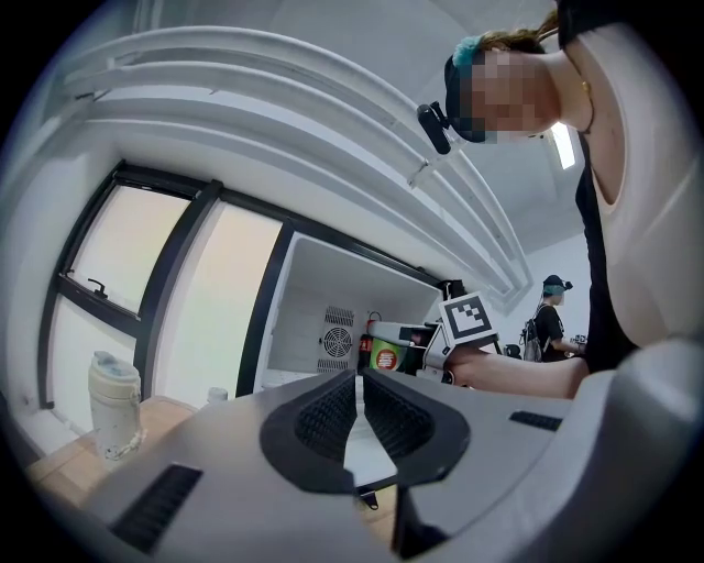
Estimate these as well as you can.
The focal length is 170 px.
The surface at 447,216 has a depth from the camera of 1.17 metres.
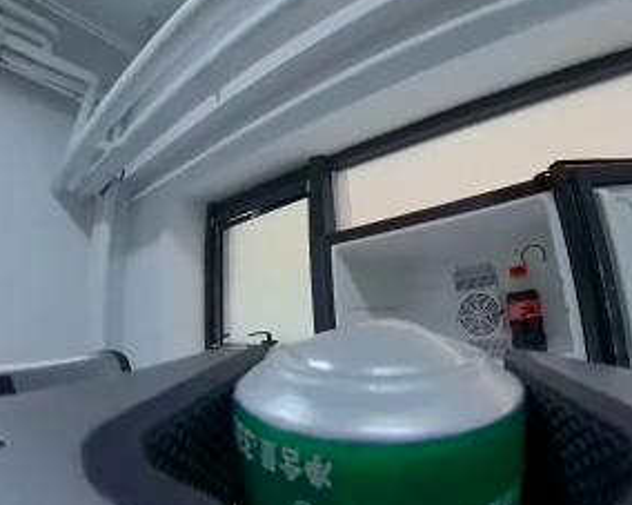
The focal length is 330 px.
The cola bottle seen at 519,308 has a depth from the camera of 0.50 metres.
